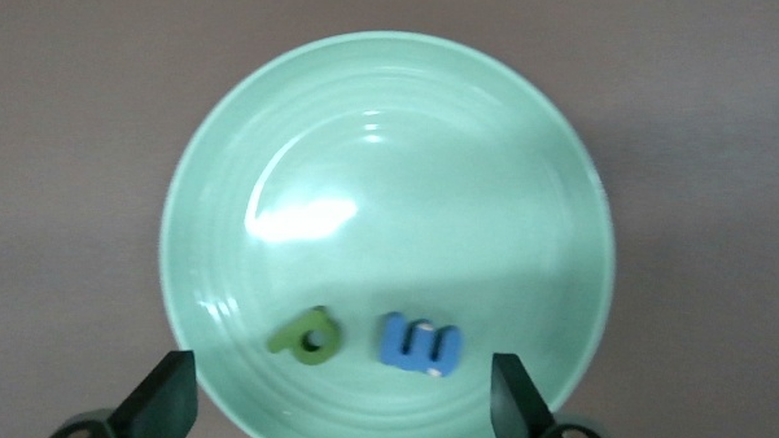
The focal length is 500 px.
Q: Report the horizontal and vertical correction that brings the gripper in line with the green plate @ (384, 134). Measure in cm.
A: Move 1.5 centimetres right and 8.2 centimetres up to align with the green plate.
Q: Looking down the gripper's axis, how far ahead of the tips is the green plate, in cm?
A: Roughly 8.7 centimetres ahead of the tips.
